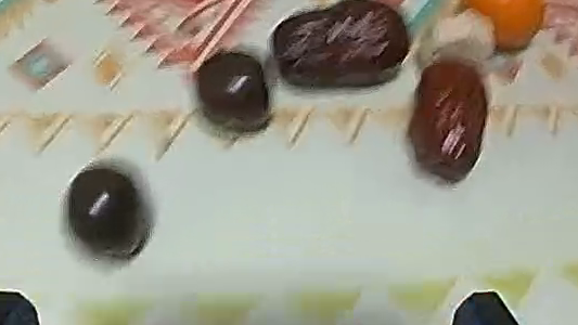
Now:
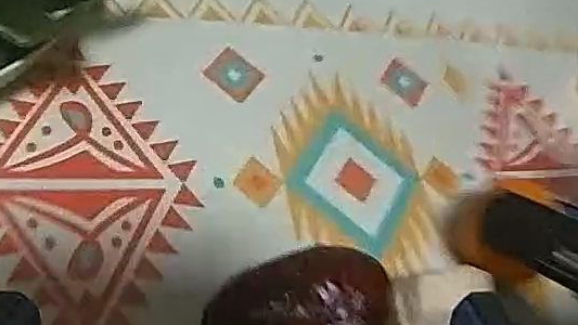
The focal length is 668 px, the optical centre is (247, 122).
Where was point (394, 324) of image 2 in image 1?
[419, 61]
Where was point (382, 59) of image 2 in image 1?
out of view
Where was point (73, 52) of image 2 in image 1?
out of view
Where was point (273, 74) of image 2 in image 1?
out of view
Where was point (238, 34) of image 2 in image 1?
out of view
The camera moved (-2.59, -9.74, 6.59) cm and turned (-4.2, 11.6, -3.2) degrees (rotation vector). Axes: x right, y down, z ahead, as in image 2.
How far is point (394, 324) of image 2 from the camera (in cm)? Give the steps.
Match in image 1: (419, 61)
Lens distortion: too large to triangulate
Depth ≈ 19.4 cm
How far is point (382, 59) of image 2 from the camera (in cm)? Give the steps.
Match in image 1: out of view, so can't triangulate
Depth ≈ 26.6 cm
